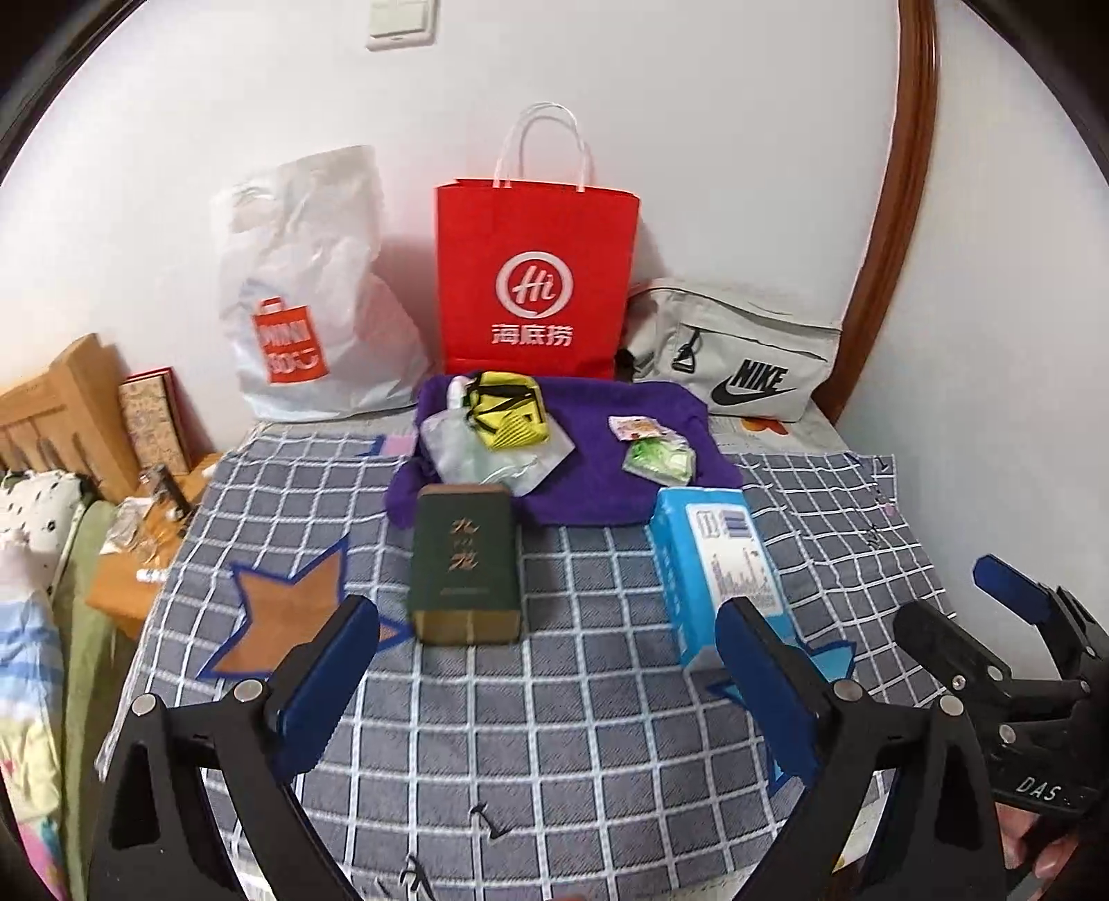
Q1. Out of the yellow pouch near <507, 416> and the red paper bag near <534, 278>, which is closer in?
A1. It's the yellow pouch.

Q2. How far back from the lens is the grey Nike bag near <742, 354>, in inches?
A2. Somewhere near 20.2 inches.

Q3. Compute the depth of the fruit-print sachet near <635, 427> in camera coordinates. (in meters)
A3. Approximately 0.480 meters.

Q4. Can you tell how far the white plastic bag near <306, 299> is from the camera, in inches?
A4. About 13.7 inches.

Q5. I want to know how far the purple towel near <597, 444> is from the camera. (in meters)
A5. 0.496 meters, roughly.

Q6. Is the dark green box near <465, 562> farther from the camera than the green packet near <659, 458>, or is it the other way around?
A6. The green packet, by depth.

